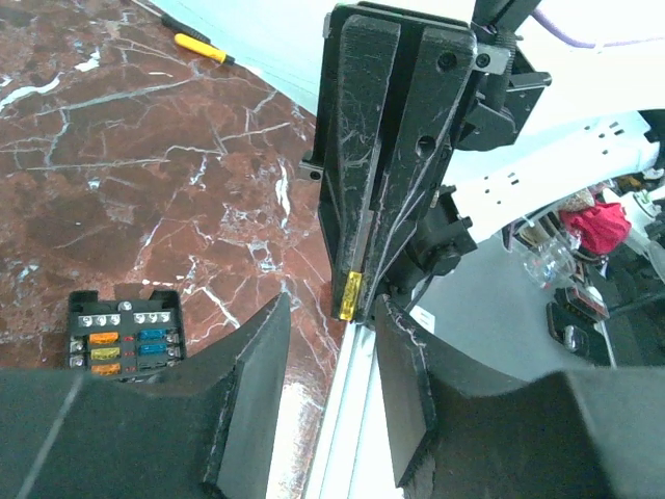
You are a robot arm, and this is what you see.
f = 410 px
The camera is separated from the spot at pixel <9, 106> by 405 mm.
The real-world distance between the spot at pixel <285, 262> and the spot at pixel <255, 41> is approximately 381 mm.
Given the spot at pixel <361, 270> and the spot at pixel <285, 262>, the farther one from the lens is the spot at pixel <285, 262>.
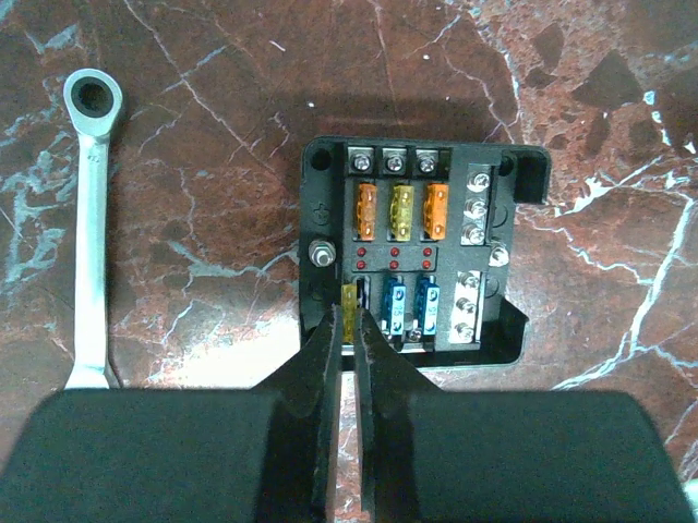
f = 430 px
The camera is separated from the spot at pixel <565, 337> by 206 mm.
The real-world distance between the spot at pixel <565, 337> and the spot at pixel <44, 161> is approximately 234 mm.
Given the spot at pixel <44, 161> and the spot at pixel <420, 477>, the farther one from the lens is the spot at pixel <44, 161>.
